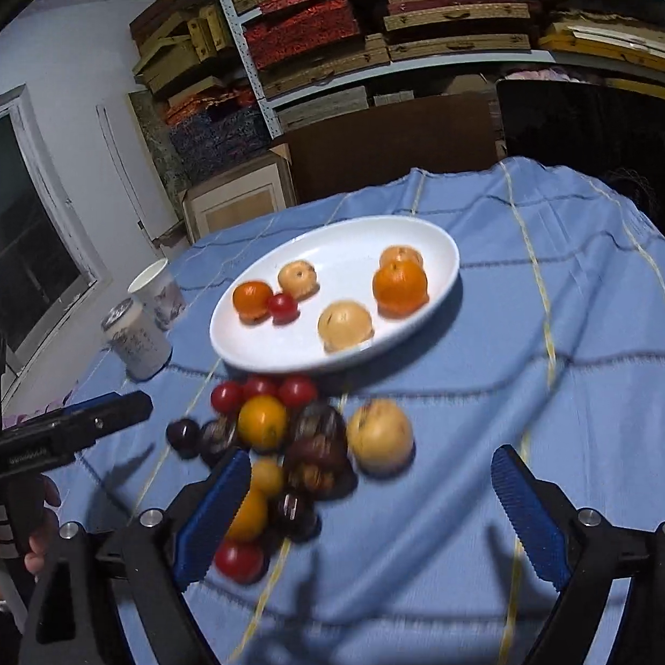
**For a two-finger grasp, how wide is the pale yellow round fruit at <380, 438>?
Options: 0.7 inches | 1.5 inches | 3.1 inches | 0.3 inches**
1.5 inches

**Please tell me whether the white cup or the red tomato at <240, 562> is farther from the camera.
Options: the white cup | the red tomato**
the white cup

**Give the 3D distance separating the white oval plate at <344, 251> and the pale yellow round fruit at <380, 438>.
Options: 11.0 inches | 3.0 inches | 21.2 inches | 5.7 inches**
11.0 inches

